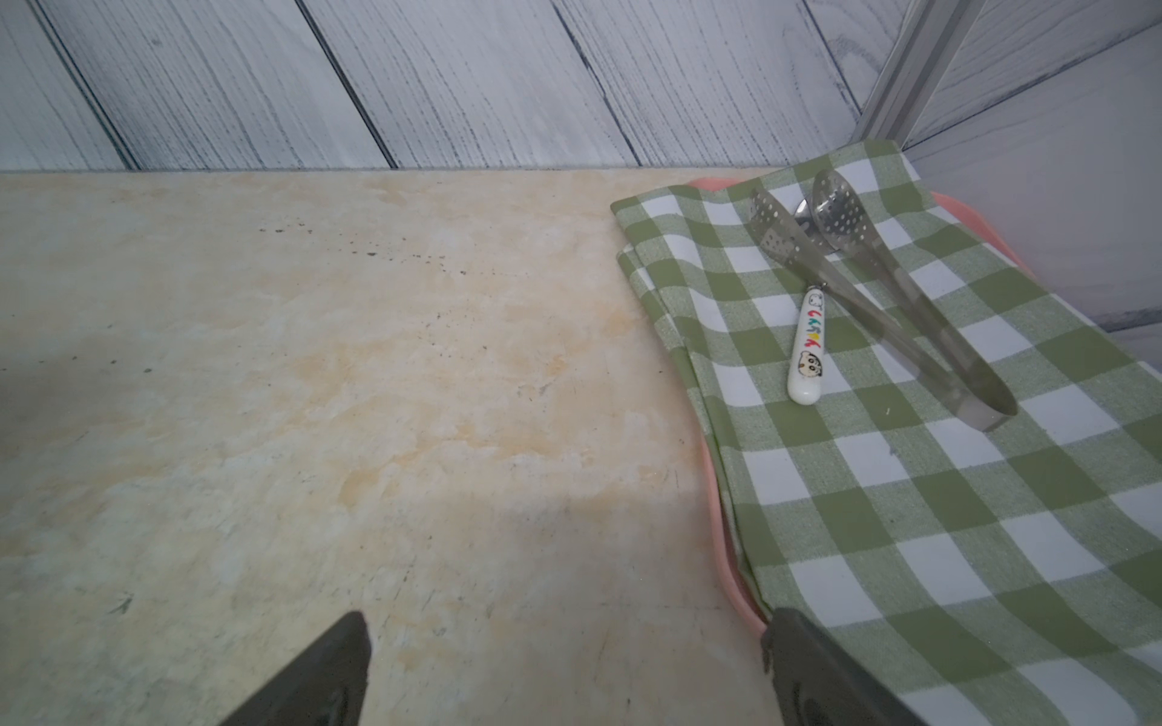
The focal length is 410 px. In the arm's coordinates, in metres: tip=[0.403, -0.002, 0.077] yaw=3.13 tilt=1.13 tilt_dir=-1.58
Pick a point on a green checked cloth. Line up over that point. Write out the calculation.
Green checked cloth: pixel (966, 550)
Where the gripper would land: (573, 658)
Gap right in the image ≈ 0.153 m
Gap up in the image ≈ 0.034 m
Image right, in the arm's axes = (cos(yaw), sin(yaw)) = (cos(3.13), sin(3.13)) = (-1.000, 0.012)
Image up, in the arm's axes = (-sin(yaw), cos(yaw)) = (-0.012, -1.000)
Move = gap right × image right + gap up × image up = 0.153 × (-1.000, 0.012) + 0.034 × (-0.012, -1.000) = (-0.153, -0.032) m
Goal = tip + move = (0.403, -0.002) + (-0.153, -0.032) = (0.250, -0.034) m
Length of the move = √((-0.153)² + (-0.032)²) = 0.156 m
Lined up before the move (within 0.02 m)? 0.156 ≥ 0.02, so no
